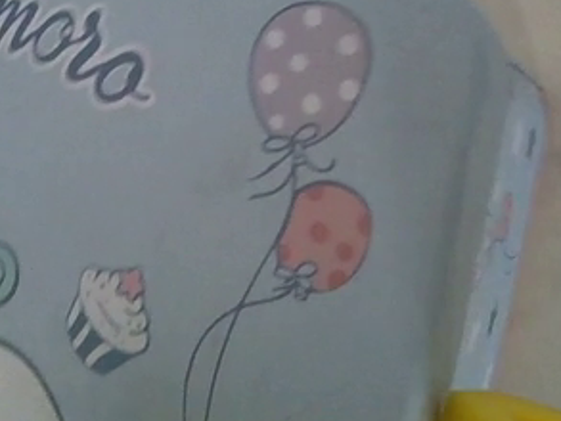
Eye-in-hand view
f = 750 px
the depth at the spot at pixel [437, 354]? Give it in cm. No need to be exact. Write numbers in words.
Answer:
nine centimetres
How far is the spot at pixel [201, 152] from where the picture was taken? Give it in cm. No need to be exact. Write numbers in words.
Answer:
ten centimetres
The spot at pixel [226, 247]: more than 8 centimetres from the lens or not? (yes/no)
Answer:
yes
